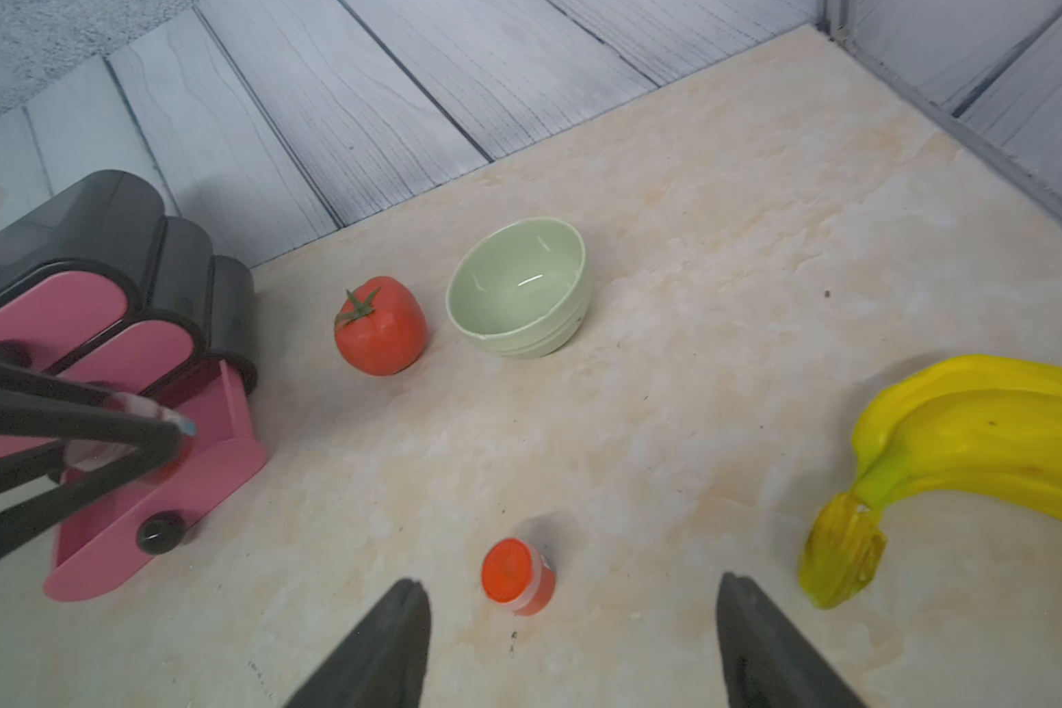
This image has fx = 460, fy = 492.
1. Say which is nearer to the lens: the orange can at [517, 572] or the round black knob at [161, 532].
The orange can
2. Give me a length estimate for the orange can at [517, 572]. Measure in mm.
43 mm
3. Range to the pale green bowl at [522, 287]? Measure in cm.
39.1 cm
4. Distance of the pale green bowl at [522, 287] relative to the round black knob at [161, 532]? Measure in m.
0.334 m
